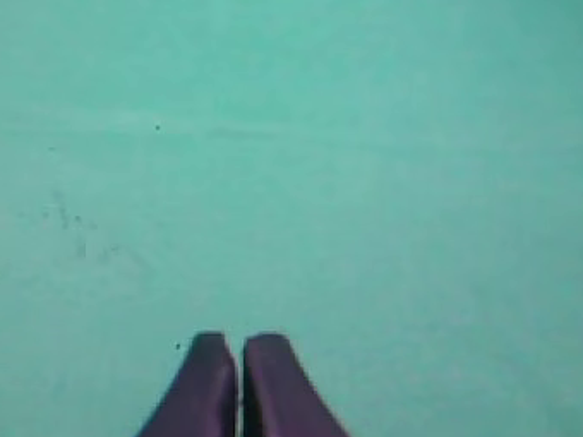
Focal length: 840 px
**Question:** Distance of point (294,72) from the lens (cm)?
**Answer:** 42.5

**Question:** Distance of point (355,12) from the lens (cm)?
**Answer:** 47.1

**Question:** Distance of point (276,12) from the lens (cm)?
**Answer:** 47.0

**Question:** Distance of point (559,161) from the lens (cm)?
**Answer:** 37.4

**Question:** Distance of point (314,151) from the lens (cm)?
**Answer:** 37.8

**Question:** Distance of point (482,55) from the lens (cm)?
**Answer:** 43.8

